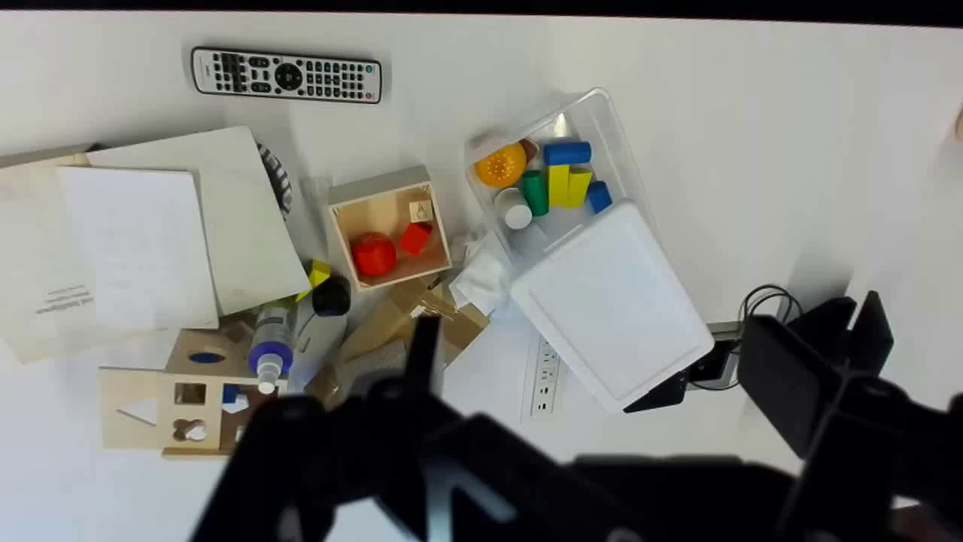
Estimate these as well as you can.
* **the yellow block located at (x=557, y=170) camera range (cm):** 75.3
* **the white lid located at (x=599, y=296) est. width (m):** 0.186
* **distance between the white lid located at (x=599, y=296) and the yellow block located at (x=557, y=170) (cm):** 18.0
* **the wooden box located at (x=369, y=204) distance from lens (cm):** 73.5
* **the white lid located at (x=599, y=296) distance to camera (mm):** 728
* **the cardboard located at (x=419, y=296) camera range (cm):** 79.9
